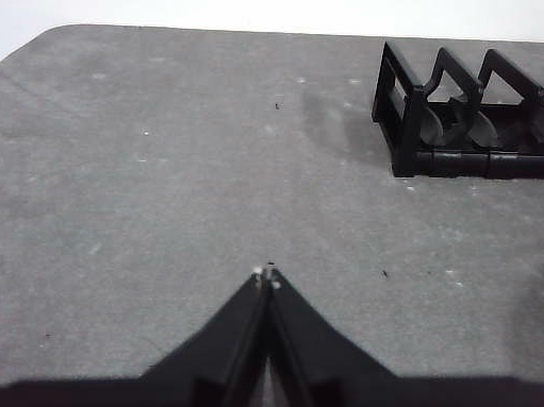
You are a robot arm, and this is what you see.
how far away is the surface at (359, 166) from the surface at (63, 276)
That's roughly 0.248 m.
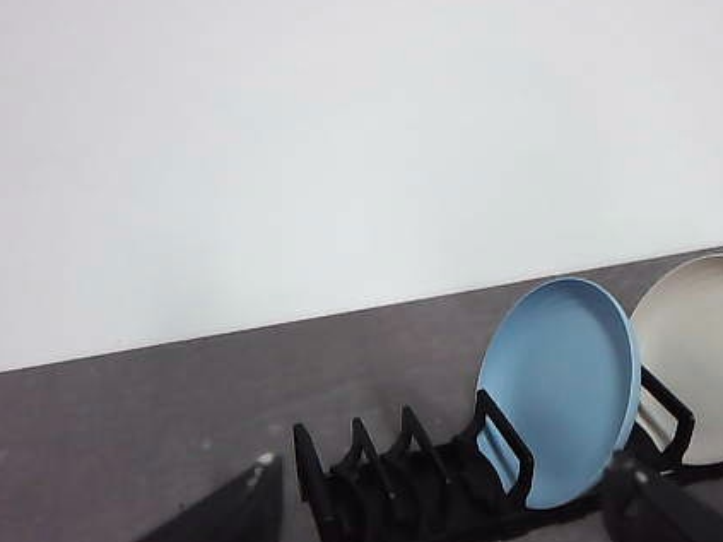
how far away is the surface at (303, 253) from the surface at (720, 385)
That's roughly 0.482 m.
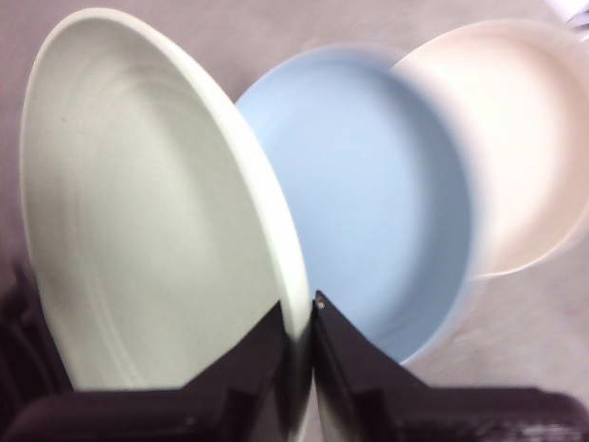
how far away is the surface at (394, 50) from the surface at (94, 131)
That's roughly 0.446 m.
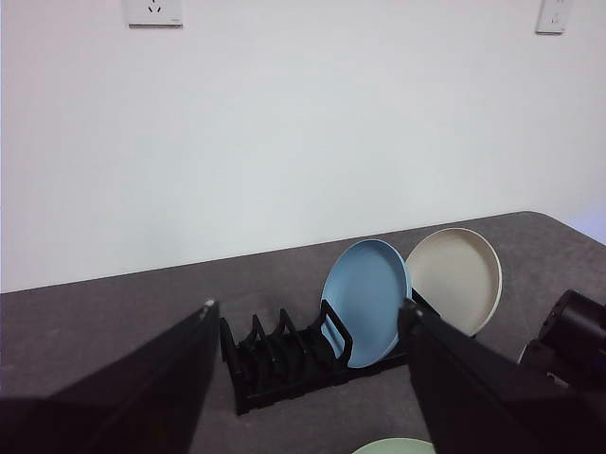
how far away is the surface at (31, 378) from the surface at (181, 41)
That's roughly 0.585 m.
